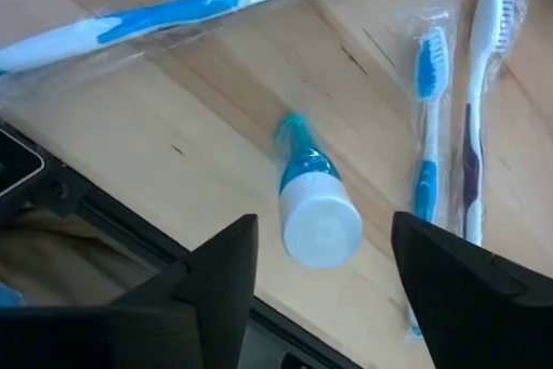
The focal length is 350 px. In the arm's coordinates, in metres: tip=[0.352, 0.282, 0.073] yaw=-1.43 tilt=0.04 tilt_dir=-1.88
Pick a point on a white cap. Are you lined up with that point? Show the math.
White cap: pixel (312, 200)
Going straight down, the gripper lands at: (333, 230)
Error right in the image ≈ -0.007 m
Error up in the image ≈ 0.014 m
Image right, in the arm's axes = (cos(yaw), sin(yaw)) = (cos(-1.43), sin(-1.43)) = (0.140, -0.990)
Image up, in the arm's axes = (-sin(yaw), cos(yaw)) = (0.990, 0.140)
Move = error right × image right + error up × image up = -0.007 × (0.140, -0.990) + 0.014 × (0.990, 0.140) = (0.013, 0.009) m
New position = tip + move = (0.352, 0.282) + (0.013, 0.009) = (0.365, 0.291) m
Distance to move = √(0.013² + 0.009²) = 0.016 m
Lined up (within 0.02 m)? 0.016 < 0.02, so yes
